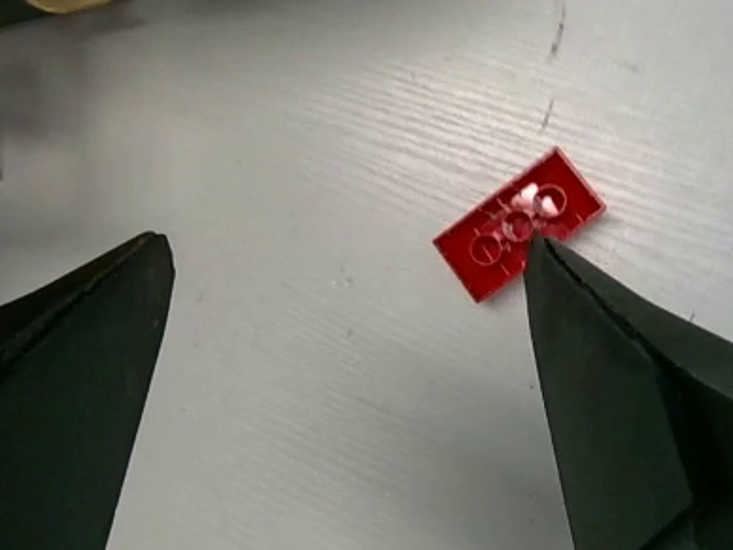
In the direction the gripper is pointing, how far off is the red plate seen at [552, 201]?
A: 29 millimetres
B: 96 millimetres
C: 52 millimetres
B
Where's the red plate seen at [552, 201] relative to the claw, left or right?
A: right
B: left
A
